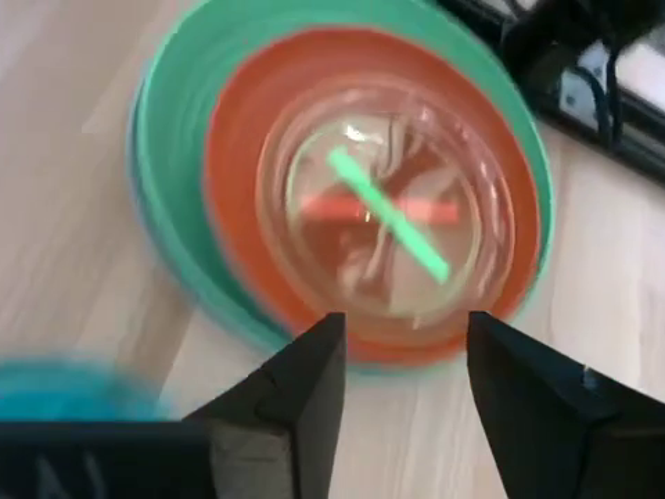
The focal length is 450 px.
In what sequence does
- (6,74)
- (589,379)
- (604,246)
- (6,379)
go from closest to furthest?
(589,379), (6,379), (6,74), (604,246)

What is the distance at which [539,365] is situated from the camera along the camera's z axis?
2.89 inches

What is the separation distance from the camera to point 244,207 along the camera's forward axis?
21.0 centimetres

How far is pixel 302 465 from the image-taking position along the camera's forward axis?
0.210 feet

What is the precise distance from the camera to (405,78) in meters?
0.27

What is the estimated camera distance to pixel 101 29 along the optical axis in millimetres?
268

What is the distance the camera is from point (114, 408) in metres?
0.21

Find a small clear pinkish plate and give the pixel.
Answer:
(380, 208)

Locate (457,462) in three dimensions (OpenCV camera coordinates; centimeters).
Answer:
(7.3, 12.4, 25.6)

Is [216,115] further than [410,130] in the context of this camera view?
No

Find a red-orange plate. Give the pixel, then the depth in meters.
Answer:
(279,279), 0.207 meters

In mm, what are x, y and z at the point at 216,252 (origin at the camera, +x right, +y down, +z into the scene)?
(-52, 2, 207)

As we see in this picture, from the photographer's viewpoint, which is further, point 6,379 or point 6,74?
point 6,74

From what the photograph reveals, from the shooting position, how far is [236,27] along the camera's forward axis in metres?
0.23

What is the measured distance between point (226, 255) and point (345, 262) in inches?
2.28

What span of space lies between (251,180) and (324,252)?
0.161ft

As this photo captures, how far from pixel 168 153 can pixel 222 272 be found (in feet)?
0.20

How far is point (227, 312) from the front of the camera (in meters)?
0.21
